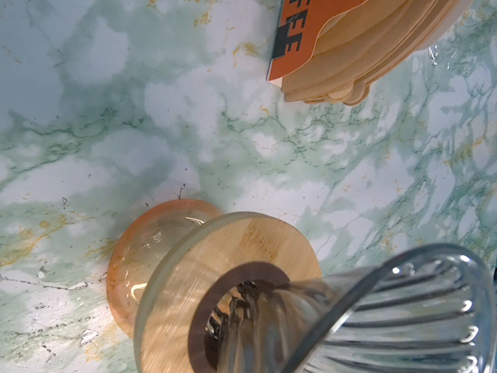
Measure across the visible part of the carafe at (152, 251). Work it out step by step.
Physical span ~ 9.0 cm
Edge pixels: (110, 310), (190, 199)
Span in pixels = sqrt((190 - 110)**2 + (310 - 199)**2) = 137 px
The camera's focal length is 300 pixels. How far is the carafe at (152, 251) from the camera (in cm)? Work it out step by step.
Distance = focal length * physical span / span in pixels = 300 * 9.0 / 137 = 19.7 cm
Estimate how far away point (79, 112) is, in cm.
17.7
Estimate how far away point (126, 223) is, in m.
0.203
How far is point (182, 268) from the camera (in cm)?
11.8
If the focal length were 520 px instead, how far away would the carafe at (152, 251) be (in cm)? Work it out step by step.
Distance = focal length * physical span / span in pixels = 520 * 9.0 / 137 = 34.2 cm
